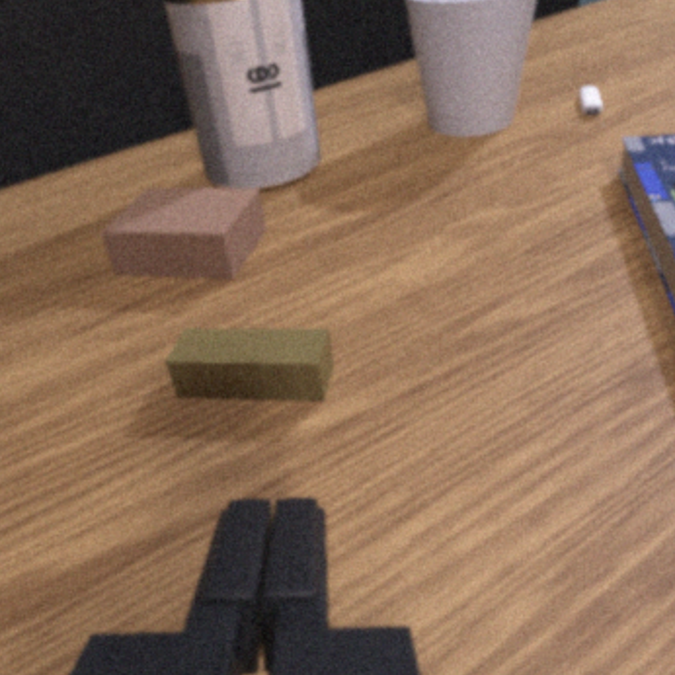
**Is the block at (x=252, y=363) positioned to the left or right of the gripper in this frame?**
left

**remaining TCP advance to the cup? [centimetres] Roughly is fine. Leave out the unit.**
31

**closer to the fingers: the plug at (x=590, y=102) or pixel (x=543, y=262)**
pixel (x=543, y=262)

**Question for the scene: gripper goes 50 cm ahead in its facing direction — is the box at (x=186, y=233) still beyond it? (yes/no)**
No

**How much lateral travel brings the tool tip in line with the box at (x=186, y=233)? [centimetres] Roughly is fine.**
5 left

